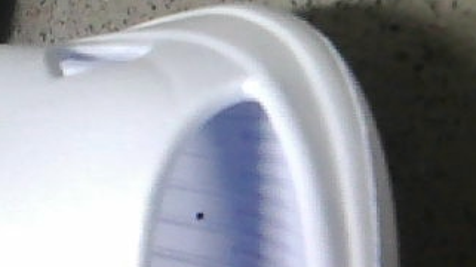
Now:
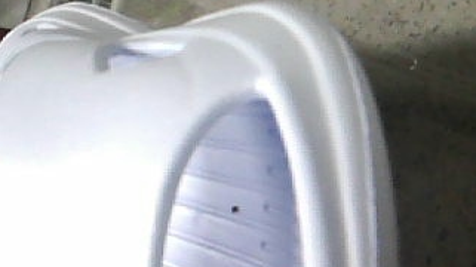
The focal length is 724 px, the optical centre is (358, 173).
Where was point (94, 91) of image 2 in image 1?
moved
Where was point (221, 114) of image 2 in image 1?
moved
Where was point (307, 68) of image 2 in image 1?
moved
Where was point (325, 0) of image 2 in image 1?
out of view
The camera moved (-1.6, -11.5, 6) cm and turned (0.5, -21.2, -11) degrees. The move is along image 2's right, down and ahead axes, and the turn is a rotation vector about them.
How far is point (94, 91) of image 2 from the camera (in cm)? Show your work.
In image 1: it moved, so can't triangulate
Depth by eye: about 14.7 cm
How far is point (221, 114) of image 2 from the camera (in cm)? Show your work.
In image 1: it moved, so can't triangulate
Depth by eye: about 12.2 cm
